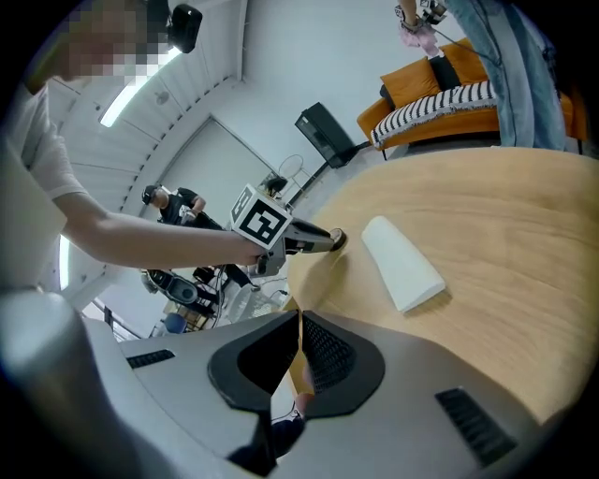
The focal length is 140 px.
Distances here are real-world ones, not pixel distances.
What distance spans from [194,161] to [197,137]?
49.0 cm

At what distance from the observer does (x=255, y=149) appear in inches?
91.82

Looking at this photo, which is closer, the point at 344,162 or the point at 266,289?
the point at 266,289

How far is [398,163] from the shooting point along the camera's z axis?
33.1 centimetres

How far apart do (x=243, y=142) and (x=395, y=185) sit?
3006 mm

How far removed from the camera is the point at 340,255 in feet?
0.982

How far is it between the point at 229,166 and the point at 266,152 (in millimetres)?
782

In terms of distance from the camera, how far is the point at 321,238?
0.894 feet

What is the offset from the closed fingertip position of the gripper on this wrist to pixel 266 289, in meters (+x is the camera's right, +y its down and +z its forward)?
(-0.349, 0.447, 1.324)

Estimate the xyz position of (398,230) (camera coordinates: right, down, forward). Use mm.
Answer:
(155, -18, 197)

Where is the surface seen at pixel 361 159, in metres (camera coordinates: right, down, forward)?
(0.861, -1.157, 1.725)

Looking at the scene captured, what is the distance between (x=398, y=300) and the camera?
0.146 metres

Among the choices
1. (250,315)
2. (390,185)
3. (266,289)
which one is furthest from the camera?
(266,289)

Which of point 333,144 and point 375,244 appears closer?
point 375,244

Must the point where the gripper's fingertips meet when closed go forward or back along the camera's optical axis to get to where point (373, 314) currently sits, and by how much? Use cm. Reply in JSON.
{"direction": "forward", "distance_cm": 6.6}

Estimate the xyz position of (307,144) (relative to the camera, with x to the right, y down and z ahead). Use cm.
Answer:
(14.8, -195.6, 250.5)

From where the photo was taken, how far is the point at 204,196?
8.035ft

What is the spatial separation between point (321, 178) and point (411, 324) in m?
2.774

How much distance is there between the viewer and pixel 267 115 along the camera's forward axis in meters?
2.137

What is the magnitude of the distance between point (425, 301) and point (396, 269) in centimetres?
5.5

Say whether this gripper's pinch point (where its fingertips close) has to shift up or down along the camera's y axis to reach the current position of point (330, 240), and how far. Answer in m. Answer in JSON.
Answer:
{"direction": "up", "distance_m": 0.056}

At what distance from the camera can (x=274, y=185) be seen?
8.775ft

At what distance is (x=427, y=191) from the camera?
213 mm

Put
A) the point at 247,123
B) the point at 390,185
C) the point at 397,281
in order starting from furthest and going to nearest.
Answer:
1. the point at 247,123
2. the point at 390,185
3. the point at 397,281

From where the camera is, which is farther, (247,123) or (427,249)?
(247,123)

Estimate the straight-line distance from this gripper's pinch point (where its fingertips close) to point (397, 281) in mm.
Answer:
143

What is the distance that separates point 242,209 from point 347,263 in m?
0.213
